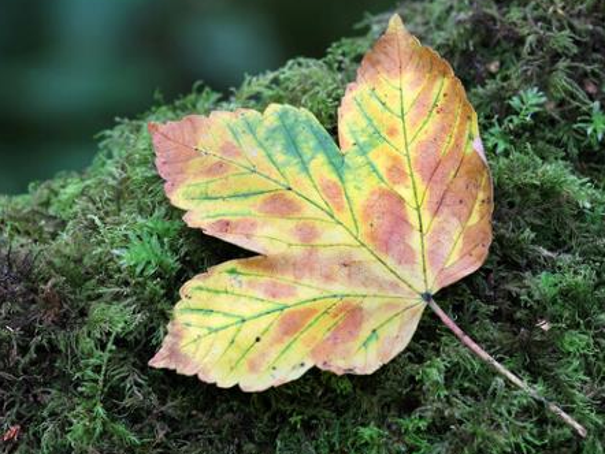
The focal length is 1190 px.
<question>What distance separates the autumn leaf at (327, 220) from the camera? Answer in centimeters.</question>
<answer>35.2 cm.</answer>
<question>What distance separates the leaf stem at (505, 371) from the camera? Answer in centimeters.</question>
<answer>35.2 cm.</answer>
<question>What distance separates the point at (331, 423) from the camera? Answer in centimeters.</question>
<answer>35.0 cm.</answer>
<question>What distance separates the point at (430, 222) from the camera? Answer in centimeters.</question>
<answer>35.6 cm.</answer>
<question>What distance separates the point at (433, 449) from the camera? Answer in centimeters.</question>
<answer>34.5 cm.</answer>
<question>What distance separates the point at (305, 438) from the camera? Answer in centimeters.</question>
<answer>35.0 cm.</answer>
